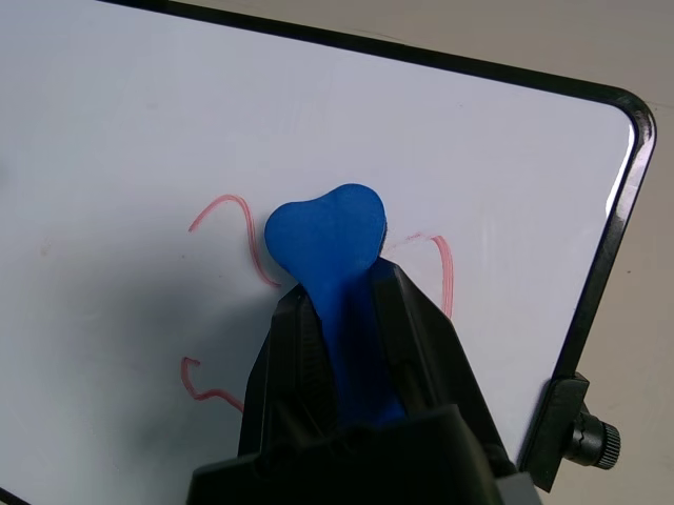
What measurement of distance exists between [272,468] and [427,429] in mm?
26

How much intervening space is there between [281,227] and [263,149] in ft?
0.14

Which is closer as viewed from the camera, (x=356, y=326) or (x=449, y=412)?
(x=449, y=412)

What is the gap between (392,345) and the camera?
0.09m

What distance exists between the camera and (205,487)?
0.221 feet

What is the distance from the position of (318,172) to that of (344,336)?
64mm

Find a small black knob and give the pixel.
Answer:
(591, 437)

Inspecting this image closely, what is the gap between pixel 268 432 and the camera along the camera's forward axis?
82mm

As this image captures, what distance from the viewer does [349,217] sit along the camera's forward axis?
131mm

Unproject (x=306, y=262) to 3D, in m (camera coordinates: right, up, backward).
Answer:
(-0.007, -0.003, -0.128)

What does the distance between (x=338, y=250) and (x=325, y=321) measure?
0.02m

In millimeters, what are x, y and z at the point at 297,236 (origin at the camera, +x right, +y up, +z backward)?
(-11, 5, -130)

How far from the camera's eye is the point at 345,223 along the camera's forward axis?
130 mm

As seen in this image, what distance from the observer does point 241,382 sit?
0.16m

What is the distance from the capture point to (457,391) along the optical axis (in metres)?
0.08

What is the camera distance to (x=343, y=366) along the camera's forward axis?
0.12 meters

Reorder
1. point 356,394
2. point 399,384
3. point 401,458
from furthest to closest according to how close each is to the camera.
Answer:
point 356,394, point 399,384, point 401,458

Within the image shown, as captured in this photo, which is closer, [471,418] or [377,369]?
[471,418]
